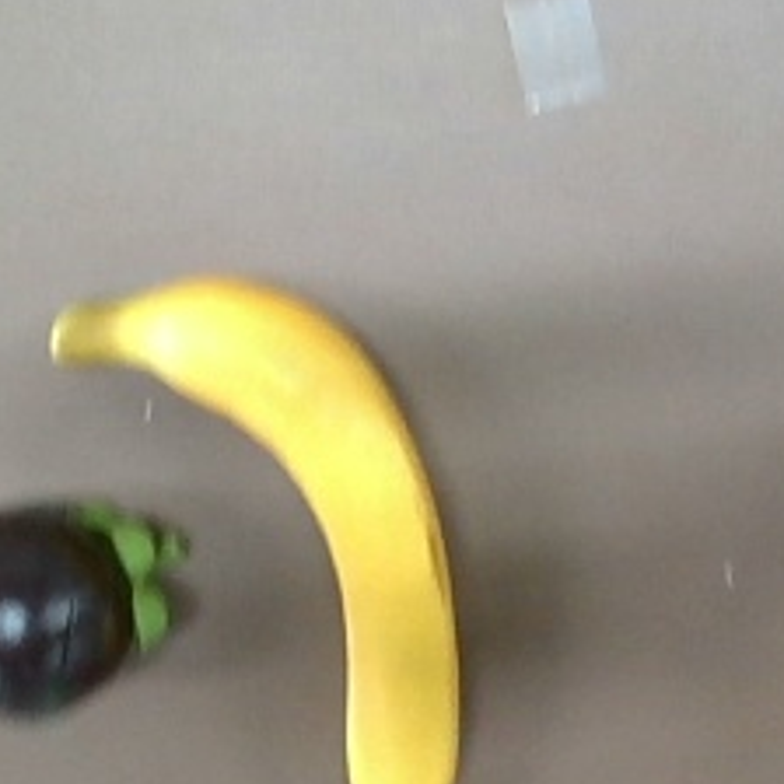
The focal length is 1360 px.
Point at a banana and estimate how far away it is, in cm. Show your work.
Position in the image: (225, 341)
Opposite edges: (164, 285), (456, 730)
Size in pixels = √((456 − 164)² + (730 − 285)²) = 532 px
Real size ≈ 15.4 cm
Depth = focal length × real size ÷ size in pixels = 1360 × 15.4 ÷ 532 = 39.4 cm
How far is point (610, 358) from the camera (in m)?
0.408
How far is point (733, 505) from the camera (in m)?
0.418
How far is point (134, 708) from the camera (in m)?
0.433
